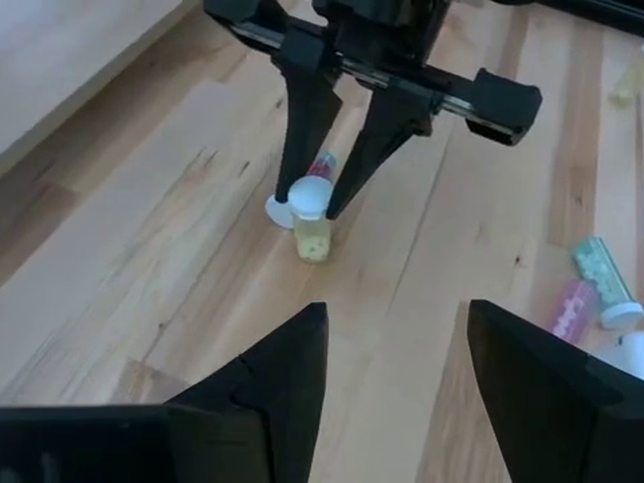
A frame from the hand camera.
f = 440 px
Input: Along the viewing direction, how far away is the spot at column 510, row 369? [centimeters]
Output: approx. 8.0 centimeters
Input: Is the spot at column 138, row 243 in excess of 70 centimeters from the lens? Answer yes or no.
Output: no
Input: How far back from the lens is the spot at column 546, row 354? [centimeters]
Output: approx. 7.1 centimeters
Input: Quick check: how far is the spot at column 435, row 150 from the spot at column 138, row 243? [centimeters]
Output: approx. 23.9 centimeters
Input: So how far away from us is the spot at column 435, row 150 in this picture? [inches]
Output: approx. 14.3 inches
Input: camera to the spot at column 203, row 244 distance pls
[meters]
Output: approx. 0.297 meters
